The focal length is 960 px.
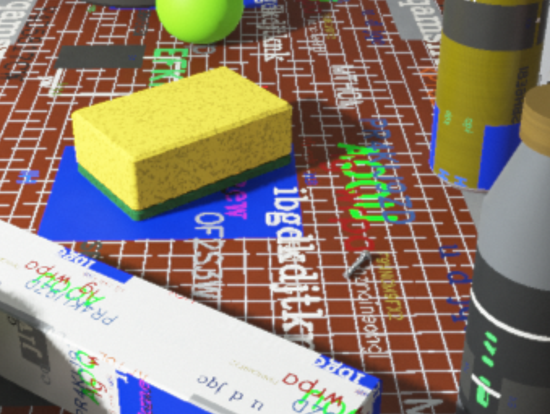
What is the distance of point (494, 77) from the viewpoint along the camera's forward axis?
1.593 ft

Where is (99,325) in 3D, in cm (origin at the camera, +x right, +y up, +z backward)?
(-6.7, -4.5, -37.2)

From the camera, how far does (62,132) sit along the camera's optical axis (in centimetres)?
58.5

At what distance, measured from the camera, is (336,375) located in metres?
0.35

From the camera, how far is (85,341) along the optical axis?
36.4 cm

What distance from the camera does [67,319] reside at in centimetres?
37.5

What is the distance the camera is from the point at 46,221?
0.50m

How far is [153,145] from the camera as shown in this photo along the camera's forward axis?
49.2 centimetres

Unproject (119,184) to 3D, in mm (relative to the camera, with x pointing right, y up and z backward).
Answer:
(-82, 12, -501)

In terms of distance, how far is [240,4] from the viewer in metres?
0.68

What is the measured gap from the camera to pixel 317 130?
58.8 centimetres
